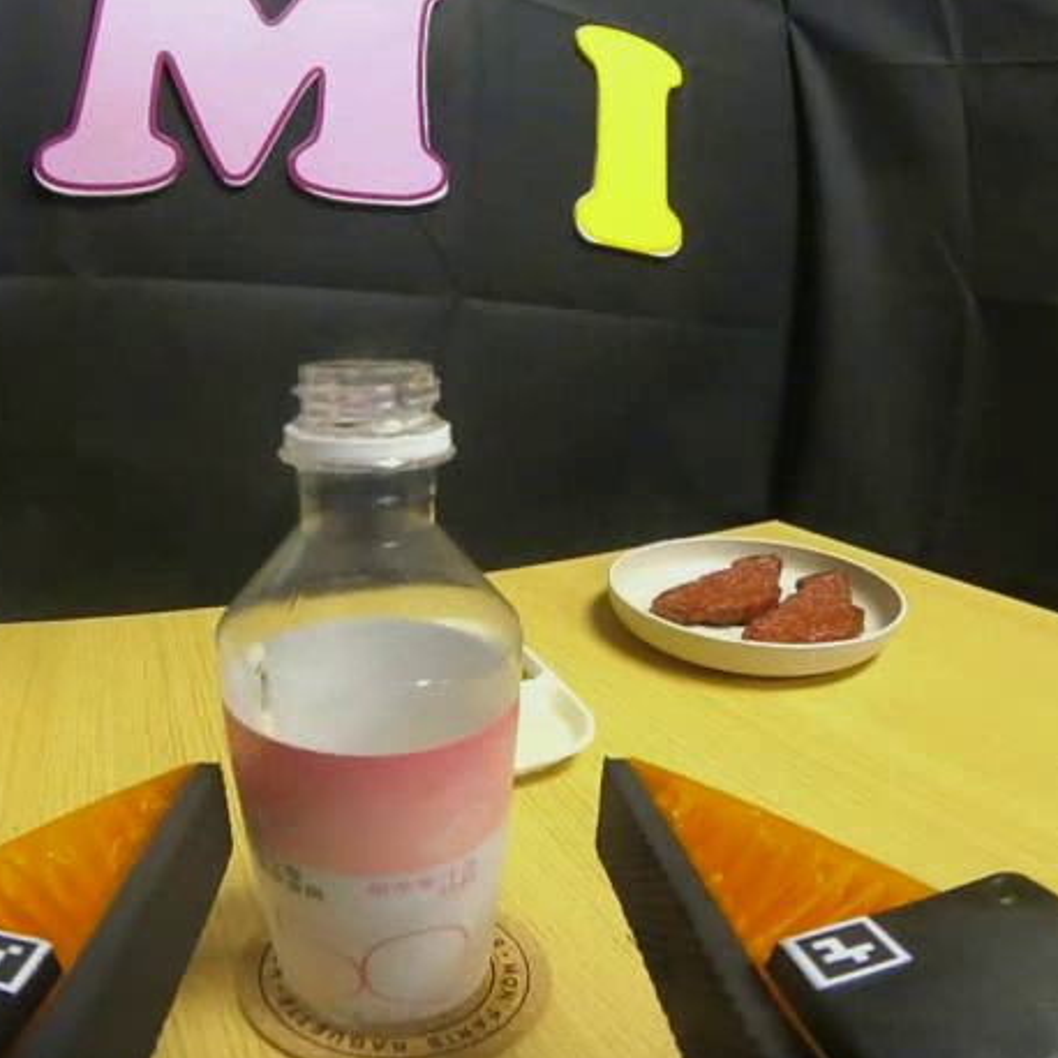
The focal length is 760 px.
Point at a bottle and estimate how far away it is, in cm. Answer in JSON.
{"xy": [368, 717], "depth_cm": 12.3}
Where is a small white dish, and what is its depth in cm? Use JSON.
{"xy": [553, 717], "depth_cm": 35.8}
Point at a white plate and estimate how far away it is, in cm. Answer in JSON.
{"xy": [756, 638], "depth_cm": 42.1}
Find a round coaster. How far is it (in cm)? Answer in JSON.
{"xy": [391, 1022], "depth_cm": 14.9}
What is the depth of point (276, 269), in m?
0.577
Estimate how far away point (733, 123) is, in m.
0.843
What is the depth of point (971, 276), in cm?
80.7
